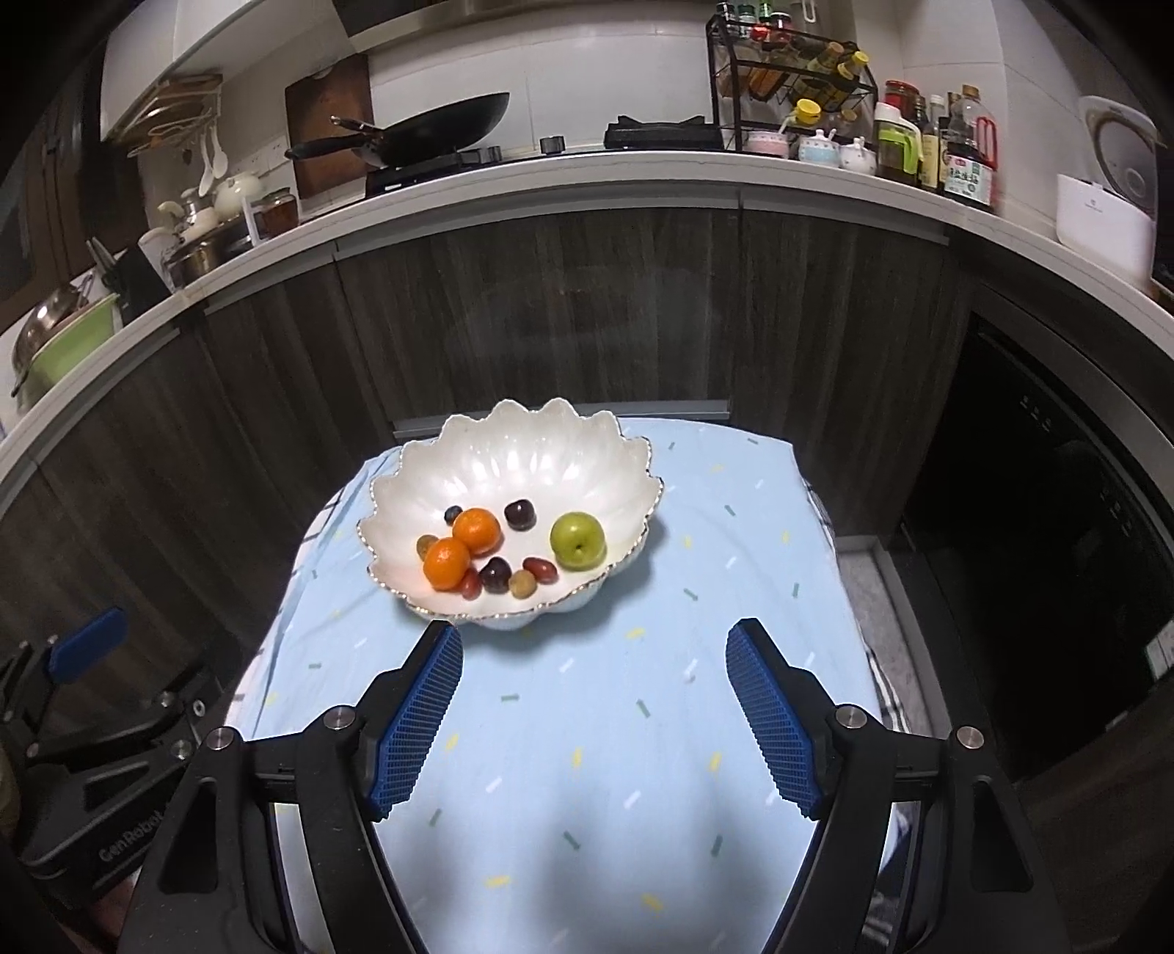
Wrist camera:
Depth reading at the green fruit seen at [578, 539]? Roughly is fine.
The green fruit seen at [578, 539] is at a depth of 15in.
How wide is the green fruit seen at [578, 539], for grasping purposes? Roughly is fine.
Side to side, the width of the green fruit seen at [578, 539] is about 2in.
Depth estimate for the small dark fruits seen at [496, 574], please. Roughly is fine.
The estimated depth of the small dark fruits seen at [496, 574] from the camera is 15in.
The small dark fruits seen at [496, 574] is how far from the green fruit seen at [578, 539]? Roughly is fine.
In the real scene, the green fruit seen at [578, 539] and the small dark fruits seen at [496, 574] are separated by 3in, point to point.
